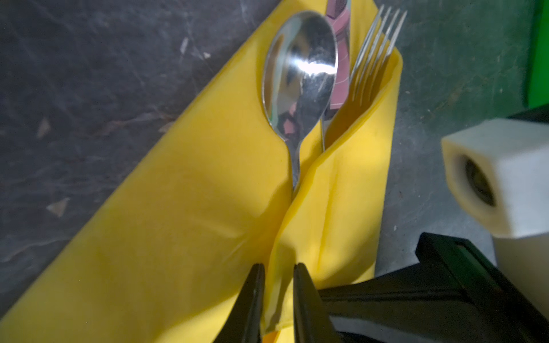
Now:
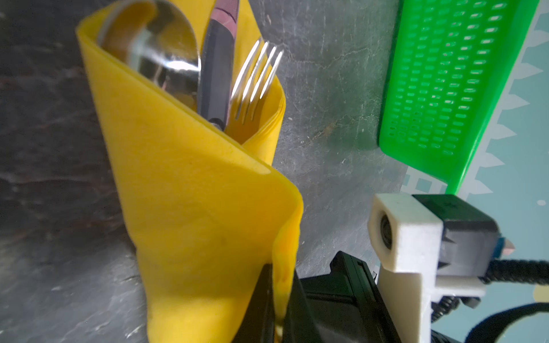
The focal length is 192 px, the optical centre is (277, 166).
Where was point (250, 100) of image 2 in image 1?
[368, 80]
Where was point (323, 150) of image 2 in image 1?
[448, 123]
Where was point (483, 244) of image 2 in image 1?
out of view
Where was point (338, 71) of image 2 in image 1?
[462, 22]
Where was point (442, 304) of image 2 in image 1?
out of view
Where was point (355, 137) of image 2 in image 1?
[491, 100]
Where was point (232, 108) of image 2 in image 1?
[350, 91]
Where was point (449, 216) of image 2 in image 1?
moved
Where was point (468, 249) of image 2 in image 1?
out of view
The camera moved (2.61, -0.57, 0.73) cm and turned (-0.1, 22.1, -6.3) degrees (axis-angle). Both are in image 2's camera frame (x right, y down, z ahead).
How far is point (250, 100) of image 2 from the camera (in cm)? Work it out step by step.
Match in image 1: (368, 80)
Lens distortion: small, but non-square pixels can throw off triangulation
Estimated depth ≈ 10.7 cm
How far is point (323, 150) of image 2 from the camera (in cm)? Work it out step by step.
Match in image 1: (448, 123)
Lens distortion: small
Without the rotation = (448, 123) rotated by (0.1, -22.1, 6.3) degrees = (348, 143)
Disparity in x = 348 - 323 = 25 px
Pixels from centre = 348 - 277 = 71 px
Depth = (focal length * move right - pixels from centre * move ahead) / disparity = (192 * 2.61 - 71 * 0.73) / 25 = (501.12 - 51.83) / 25 = 449.29 / 25 = 18.0 cm
